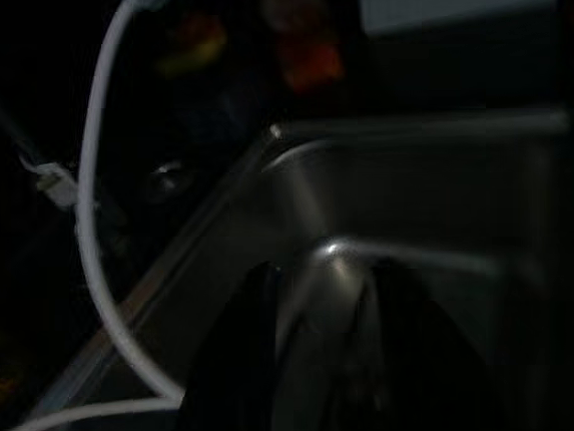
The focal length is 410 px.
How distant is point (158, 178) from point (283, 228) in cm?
18.5

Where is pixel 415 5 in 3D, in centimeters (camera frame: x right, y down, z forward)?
(20.0, -32.7, 63.0)

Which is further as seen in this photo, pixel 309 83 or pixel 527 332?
pixel 309 83

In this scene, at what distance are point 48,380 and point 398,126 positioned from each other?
0.453m

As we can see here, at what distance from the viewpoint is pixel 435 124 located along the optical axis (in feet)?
1.544

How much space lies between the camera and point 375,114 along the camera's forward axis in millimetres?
512

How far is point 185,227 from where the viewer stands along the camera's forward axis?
480mm

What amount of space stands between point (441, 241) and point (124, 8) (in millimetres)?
449

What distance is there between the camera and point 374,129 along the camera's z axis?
0.514 metres

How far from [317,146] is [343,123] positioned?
46 millimetres

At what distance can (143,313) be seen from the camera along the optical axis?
0.420 meters

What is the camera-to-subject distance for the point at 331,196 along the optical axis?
1.941ft

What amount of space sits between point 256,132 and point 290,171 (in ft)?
0.244

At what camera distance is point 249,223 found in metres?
0.533

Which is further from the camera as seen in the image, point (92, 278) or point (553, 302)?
point (553, 302)

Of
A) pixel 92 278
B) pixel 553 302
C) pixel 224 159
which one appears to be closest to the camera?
pixel 92 278

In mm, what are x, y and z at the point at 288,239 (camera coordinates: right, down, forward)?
(1, 34, 602)

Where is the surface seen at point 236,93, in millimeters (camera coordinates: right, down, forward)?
(-68, -166, 559)

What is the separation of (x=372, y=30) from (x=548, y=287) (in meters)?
0.476

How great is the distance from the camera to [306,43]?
1.840 ft

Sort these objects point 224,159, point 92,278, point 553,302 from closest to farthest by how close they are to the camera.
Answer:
point 92,278, point 553,302, point 224,159

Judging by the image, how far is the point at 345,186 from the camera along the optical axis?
57.2 cm

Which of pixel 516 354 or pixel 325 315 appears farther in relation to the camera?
pixel 325 315
